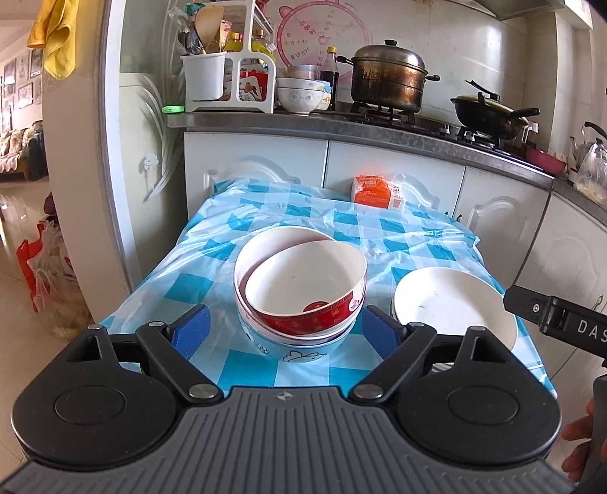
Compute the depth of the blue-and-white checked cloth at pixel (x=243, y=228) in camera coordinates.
about 53.8 cm
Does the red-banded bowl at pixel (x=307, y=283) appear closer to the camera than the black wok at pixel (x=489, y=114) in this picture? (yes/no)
yes
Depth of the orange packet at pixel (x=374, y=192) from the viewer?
about 65.8 cm
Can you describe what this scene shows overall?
This is a home kitchen seen from above a gripper, with a table in front covered by a checked plastic cloth. A stack of bowls and some plates sit on the table. Behind it, a counter with cabinets below holds a rack, cookware and a stove.
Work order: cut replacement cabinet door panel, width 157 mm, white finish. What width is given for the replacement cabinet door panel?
The panel width is given as 157 mm.
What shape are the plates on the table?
Round
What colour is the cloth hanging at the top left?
Yellow
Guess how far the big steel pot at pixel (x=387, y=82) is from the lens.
about 74.5 cm
